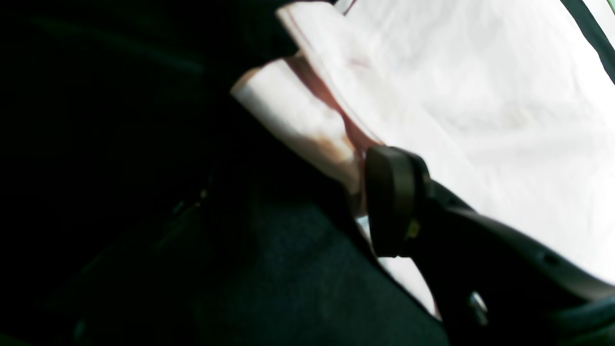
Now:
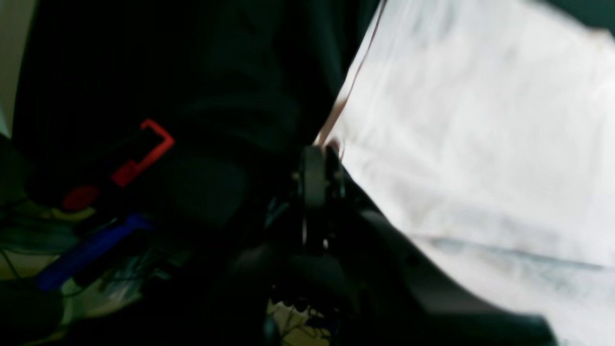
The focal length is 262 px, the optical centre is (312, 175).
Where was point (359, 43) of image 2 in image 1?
out of view
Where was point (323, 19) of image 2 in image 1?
out of view
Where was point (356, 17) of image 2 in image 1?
out of view
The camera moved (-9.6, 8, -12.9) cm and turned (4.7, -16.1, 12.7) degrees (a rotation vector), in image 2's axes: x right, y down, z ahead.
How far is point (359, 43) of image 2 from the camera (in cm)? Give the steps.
In image 1: out of view, so can't triangulate
Depth ≈ 26.2 cm
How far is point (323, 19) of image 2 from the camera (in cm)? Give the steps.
In image 1: out of view, so can't triangulate
Depth ≈ 25.8 cm
